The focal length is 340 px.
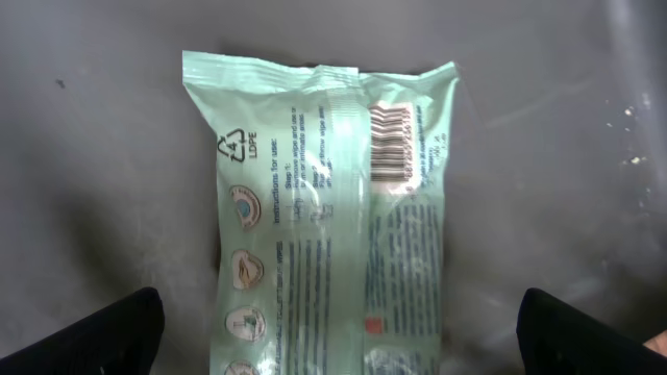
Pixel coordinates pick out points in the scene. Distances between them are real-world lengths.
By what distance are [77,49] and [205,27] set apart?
0.041m

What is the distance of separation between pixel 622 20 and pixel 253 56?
138 mm

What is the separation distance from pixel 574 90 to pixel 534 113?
1.8cm

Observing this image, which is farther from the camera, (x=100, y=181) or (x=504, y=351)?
(x=504, y=351)

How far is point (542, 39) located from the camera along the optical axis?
0.414 ft

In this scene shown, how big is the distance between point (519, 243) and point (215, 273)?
0.390ft

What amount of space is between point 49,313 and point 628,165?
0.225 metres

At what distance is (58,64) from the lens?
0.353 feet

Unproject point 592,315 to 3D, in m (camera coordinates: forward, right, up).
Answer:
(0.137, 0.106, -0.052)

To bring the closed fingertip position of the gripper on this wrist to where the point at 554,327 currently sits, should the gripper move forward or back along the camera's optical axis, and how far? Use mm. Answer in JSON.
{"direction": "back", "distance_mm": 19}

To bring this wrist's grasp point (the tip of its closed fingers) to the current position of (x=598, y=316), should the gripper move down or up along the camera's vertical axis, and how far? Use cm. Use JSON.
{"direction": "down", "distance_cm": 1.8}

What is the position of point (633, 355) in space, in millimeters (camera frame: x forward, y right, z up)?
(61, 54, -30)

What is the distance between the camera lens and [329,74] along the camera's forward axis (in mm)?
113

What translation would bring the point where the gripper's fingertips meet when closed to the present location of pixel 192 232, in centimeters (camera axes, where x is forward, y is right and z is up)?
(2.5, -5.0, 1.8)

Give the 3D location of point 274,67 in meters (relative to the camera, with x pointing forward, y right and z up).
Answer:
(0.110, -0.019, 0.039)

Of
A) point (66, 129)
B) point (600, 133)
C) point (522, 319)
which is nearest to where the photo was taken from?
point (522, 319)

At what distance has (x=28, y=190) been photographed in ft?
0.364

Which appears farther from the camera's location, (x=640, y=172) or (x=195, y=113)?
(x=640, y=172)

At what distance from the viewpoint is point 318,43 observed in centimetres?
11.8

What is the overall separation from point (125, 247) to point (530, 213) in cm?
15.3

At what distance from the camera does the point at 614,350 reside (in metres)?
0.062

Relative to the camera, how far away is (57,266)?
0.115 meters

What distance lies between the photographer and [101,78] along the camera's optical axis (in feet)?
0.360

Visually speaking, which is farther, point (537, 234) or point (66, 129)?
point (537, 234)

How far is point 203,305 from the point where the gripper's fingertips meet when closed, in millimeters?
55

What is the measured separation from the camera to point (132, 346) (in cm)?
8.0

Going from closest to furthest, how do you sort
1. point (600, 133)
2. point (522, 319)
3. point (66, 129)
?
1. point (522, 319)
2. point (66, 129)
3. point (600, 133)
